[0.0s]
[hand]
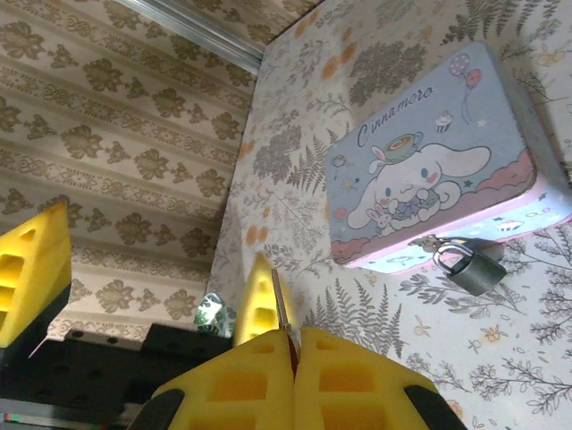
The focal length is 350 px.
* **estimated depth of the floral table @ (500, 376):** 0.251 m
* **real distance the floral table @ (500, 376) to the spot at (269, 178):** 0.451 m
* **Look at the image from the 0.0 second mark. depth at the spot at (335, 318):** 0.404 m
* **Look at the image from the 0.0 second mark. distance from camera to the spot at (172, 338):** 0.192 m
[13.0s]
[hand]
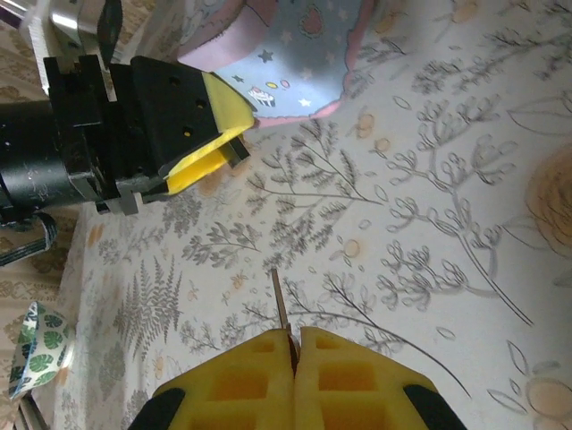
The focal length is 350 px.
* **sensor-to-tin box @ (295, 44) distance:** 0.164 m
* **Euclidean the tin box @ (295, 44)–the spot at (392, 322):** 0.134 m
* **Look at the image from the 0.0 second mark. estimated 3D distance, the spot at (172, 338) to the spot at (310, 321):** 0.269 m
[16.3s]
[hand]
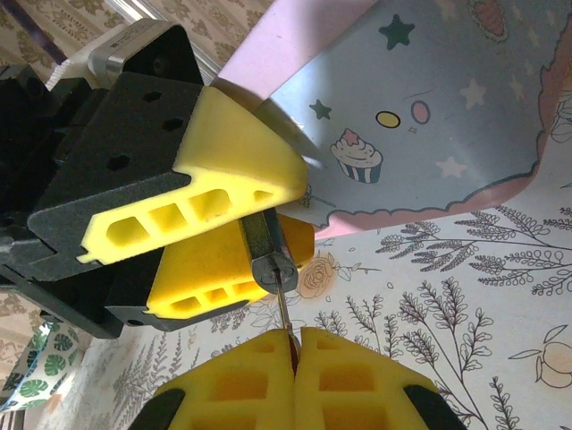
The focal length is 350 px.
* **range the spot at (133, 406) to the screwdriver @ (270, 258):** 0.260 m
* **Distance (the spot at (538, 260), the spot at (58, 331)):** 0.490 m
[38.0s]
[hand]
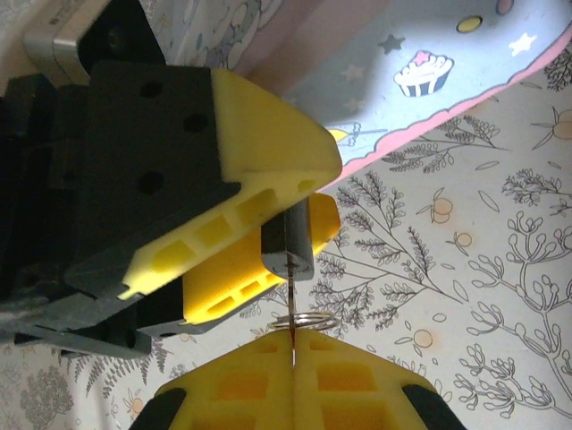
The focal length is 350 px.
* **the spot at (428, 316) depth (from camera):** 0.180 m
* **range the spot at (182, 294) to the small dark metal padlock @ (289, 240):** 0.044 m
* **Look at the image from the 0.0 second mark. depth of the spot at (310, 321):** 0.437 m
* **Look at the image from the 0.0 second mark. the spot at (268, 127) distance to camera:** 0.683 m
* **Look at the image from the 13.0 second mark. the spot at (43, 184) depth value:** 0.164 m
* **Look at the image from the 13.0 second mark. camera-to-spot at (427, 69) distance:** 0.169 m
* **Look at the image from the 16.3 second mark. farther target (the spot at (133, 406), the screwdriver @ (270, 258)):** the spot at (133, 406)
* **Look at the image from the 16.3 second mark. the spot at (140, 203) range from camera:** 0.084 m
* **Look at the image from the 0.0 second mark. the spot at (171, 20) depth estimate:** 0.746 m
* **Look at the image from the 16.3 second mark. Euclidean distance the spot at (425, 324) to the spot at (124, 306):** 0.116 m
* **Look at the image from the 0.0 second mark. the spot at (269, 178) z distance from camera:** 0.620 m
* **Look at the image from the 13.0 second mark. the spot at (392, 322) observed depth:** 0.150 m
